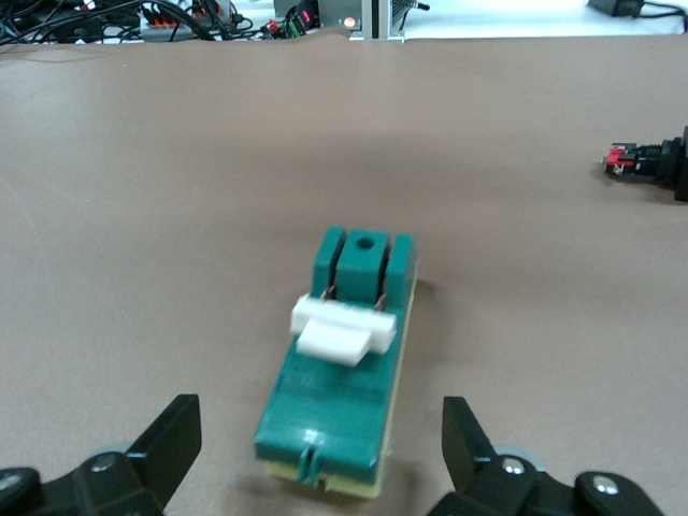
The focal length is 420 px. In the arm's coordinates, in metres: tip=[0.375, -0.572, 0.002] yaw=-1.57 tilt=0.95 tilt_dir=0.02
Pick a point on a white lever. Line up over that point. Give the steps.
White lever: pixel (341, 329)
Spot straight below the gripper: (321, 420)
Error right in the picture ≈ 0.010 m
Error up in the picture ≈ 0.018 m
Picture right, in the arm's axes = (cos(yaw), sin(yaw)) = (cos(-1.57), sin(-1.57)) = (0.001, -1.000)
Picture up, in the arm's axes = (-sin(yaw), cos(yaw)) = (1.000, 0.001)
Move = error right · picture right + error up · picture up = 0.010 · (0.001, -1.000) + 0.018 · (1.000, 0.001) = (0.018, -0.010) m
Target = tip + move = (0.375, -0.572) + (0.018, -0.010) = (0.393, -0.582) m
Distance to move = √(0.018² + (-0.010)²) = 0.021 m
Lined up already (within 0.02 m)? 0.021 ≥ 0.02, so no
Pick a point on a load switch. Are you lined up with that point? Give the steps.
Load switch: pixel (339, 376)
Spot straight below the gripper: (321, 420)
Error right in the picture ≈ 0.008 m
Error up in the picture ≈ 0.007 m
Picture right, in the arm's axes = (cos(yaw), sin(yaw)) = (cos(-1.57), sin(-1.57)) = (0.001, -1.000)
Picture up, in the arm's axes = (-sin(yaw), cos(yaw)) = (1.000, 0.001)
Move = error right · picture right + error up · picture up = 0.008 · (0.001, -1.000) + 0.007 · (1.000, 0.001) = (0.007, -0.008) m
Target = tip + move = (0.375, -0.572) + (0.007, -0.008) = (0.382, -0.580) m
Distance to move = √(0.007² + (-0.008)²) = 0.011 m
Lined up (within 0.02 m)? 0.011 < 0.02, so yes
